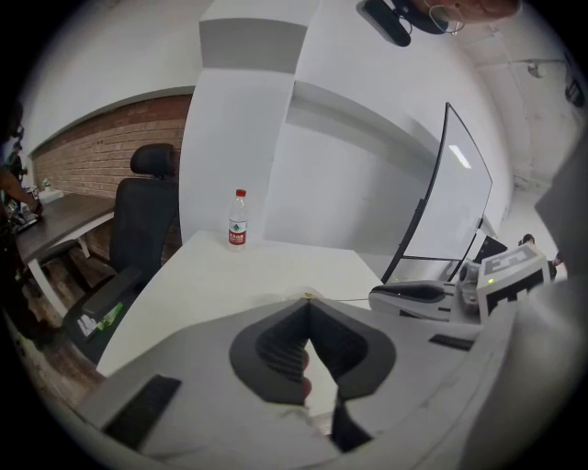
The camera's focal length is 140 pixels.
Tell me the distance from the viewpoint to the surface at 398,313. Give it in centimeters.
12.7
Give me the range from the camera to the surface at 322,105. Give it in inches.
21.8
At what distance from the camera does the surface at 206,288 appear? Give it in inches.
12.1
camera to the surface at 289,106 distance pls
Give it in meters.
0.542
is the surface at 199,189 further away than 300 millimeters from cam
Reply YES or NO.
YES
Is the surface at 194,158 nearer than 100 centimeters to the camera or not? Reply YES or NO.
YES
